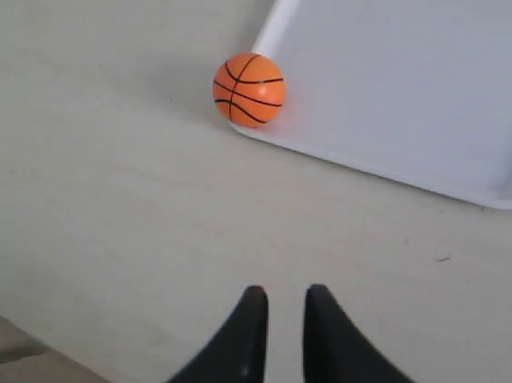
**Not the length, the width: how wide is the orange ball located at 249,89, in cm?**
5.7 centimetres.

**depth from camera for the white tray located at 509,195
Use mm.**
313 millimetres.

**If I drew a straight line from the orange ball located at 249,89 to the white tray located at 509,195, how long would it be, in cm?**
20.2 centimetres.

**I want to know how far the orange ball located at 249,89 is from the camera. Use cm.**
34.2 centimetres.

